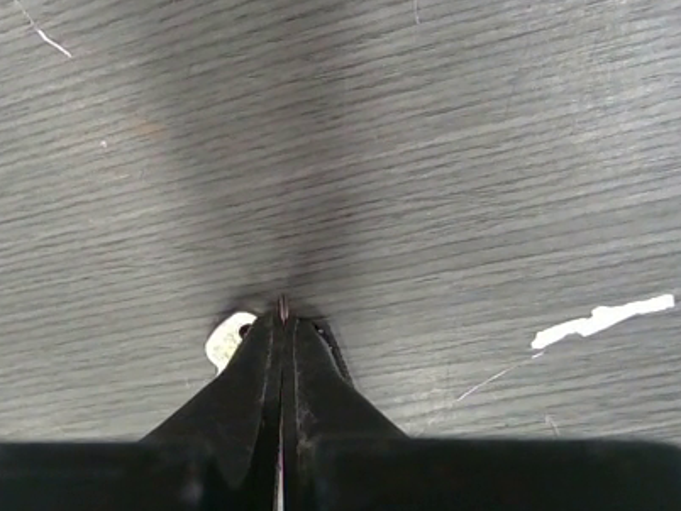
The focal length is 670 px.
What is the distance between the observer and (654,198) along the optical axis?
5.42 inches

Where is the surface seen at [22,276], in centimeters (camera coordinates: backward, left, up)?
(-15.6, 7.7, -0.5)

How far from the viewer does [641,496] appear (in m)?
0.03

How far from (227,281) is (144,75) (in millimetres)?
50

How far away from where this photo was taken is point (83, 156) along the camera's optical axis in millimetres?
139

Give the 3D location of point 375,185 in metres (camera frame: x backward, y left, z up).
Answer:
(-0.139, -0.007, 0.015)

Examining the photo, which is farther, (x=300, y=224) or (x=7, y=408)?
(x=7, y=408)

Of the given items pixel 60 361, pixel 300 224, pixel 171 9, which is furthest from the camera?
pixel 60 361

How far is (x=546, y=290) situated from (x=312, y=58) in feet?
0.23

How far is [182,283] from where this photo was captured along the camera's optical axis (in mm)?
154

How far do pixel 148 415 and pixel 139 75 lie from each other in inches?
3.63

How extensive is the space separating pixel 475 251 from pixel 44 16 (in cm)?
10.0

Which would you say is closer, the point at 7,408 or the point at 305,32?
the point at 305,32

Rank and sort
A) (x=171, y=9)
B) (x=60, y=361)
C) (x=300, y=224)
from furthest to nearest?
(x=60, y=361) > (x=300, y=224) > (x=171, y=9)

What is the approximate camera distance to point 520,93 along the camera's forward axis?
0.421 ft

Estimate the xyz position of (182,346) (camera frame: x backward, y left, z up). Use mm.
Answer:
(-163, 39, -23)

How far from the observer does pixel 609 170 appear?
0.14m

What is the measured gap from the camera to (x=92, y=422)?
0.18m

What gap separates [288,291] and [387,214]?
30 millimetres

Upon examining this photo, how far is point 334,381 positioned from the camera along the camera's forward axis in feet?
0.34

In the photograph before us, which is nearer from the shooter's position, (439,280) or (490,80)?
(490,80)

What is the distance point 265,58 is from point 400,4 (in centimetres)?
2.7

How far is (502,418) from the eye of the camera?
0.553 feet
